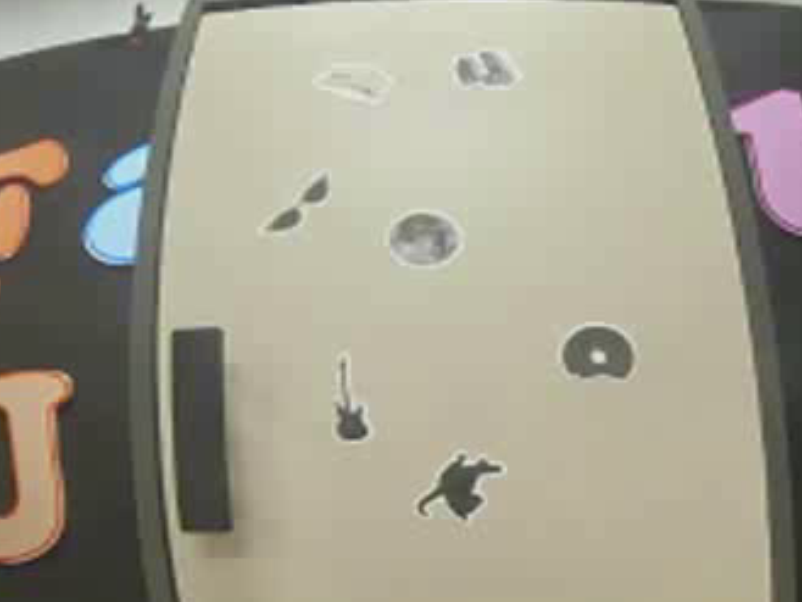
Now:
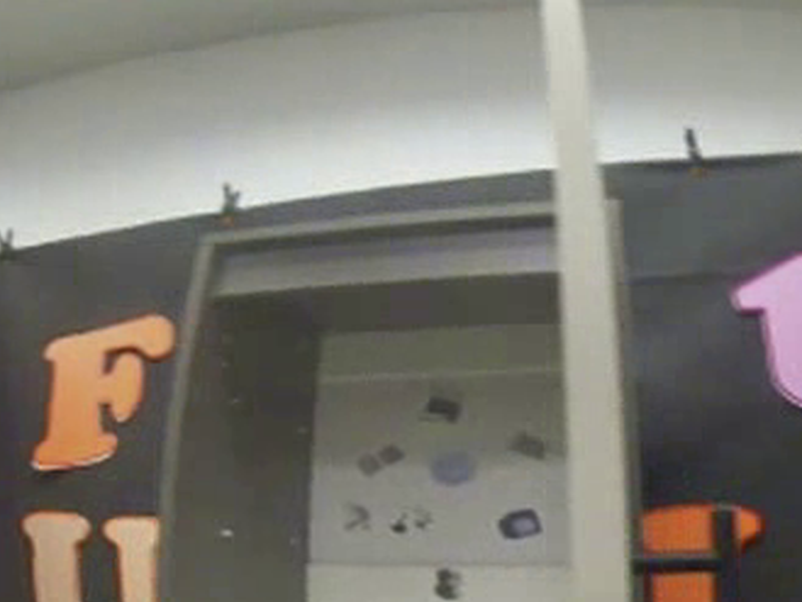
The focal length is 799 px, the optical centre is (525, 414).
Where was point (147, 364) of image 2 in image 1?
[35, 194]
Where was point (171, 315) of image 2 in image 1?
[66, 139]
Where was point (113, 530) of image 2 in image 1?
out of view
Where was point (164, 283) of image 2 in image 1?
[60, 112]
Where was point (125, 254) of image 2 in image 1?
[11, 88]
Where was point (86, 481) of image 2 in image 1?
out of view
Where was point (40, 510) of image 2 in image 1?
out of view
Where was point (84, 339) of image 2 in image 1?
out of view
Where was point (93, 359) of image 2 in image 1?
out of view
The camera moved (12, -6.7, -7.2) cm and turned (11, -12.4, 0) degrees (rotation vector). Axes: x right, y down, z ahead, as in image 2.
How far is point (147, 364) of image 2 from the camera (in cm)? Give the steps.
In image 1: (35, 194)
Lens distortion: too large to triangulate
Depth by eye ≈ 119.0 cm
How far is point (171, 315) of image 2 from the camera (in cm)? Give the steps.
In image 1: (66, 139)
Lens distortion: too large to triangulate
Depth by eye ≈ 121.4 cm
